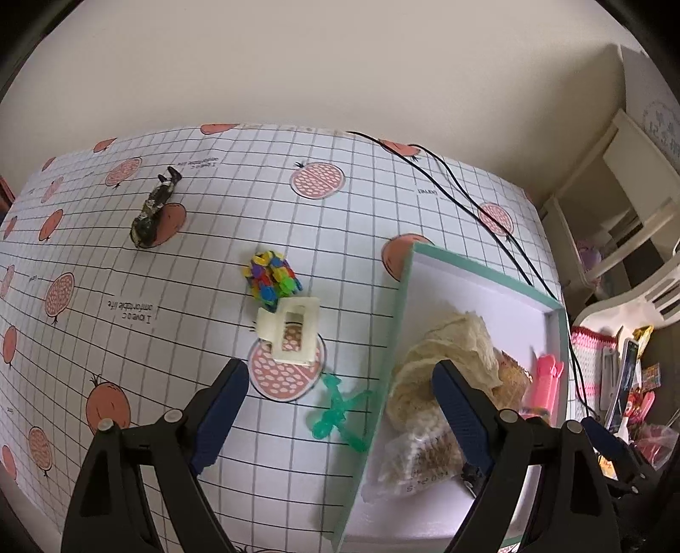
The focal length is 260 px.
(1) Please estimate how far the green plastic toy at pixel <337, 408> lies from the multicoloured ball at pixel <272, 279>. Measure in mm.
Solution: Roughly 118mm.
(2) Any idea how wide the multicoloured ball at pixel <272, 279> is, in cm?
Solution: Roughly 3.9cm.
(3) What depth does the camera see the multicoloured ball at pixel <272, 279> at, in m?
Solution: Roughly 0.209m.
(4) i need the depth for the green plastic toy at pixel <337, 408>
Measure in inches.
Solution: Roughly 7.7in.
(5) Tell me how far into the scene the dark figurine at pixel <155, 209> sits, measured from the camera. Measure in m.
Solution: Roughly 0.225m.
